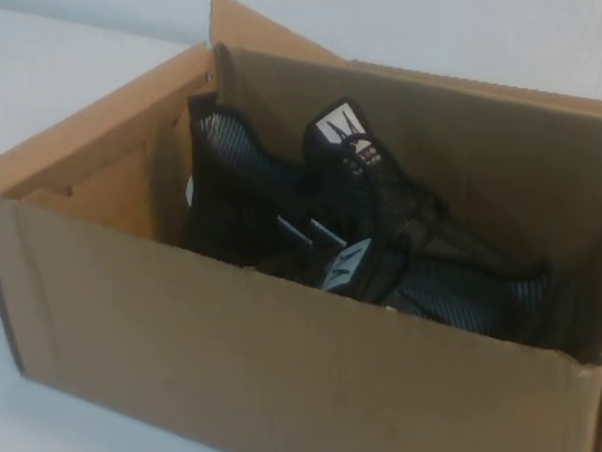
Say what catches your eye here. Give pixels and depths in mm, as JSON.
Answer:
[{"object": "box", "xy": [268, 353], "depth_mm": 417}]

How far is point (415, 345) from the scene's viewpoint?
1.208ft

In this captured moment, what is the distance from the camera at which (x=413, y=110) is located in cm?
55.7

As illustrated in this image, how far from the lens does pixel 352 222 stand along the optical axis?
52.4 centimetres

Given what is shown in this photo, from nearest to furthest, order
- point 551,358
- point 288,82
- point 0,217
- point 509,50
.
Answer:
point 551,358
point 0,217
point 288,82
point 509,50

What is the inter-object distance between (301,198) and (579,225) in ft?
0.54

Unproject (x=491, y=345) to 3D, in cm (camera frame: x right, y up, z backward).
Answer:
(7.2, -4.6, -34.9)

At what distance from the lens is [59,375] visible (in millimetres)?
520

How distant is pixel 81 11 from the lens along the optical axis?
1039mm

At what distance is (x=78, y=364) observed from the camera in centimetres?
50.4

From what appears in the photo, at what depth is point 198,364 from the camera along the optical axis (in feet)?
1.47

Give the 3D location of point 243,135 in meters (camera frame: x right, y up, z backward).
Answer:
(-0.035, 0.055, -0.569)

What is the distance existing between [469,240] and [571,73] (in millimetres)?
314

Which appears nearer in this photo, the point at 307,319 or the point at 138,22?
the point at 307,319

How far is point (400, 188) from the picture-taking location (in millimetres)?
533

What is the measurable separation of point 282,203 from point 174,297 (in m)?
0.13

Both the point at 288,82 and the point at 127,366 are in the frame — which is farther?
the point at 288,82

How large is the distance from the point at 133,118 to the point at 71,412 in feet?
0.56
